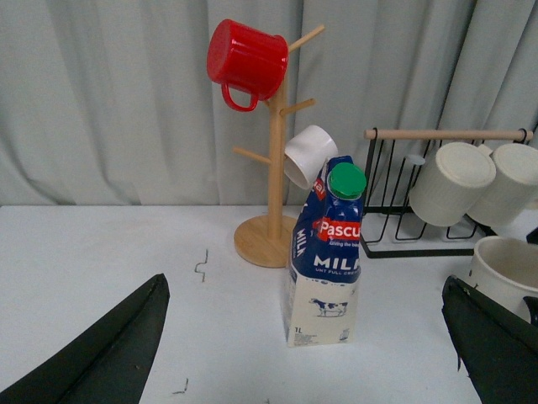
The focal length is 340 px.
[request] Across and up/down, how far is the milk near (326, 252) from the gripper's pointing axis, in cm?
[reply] 3.9 right and 10.4 down
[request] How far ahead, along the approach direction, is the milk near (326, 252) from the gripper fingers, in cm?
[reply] 14.6
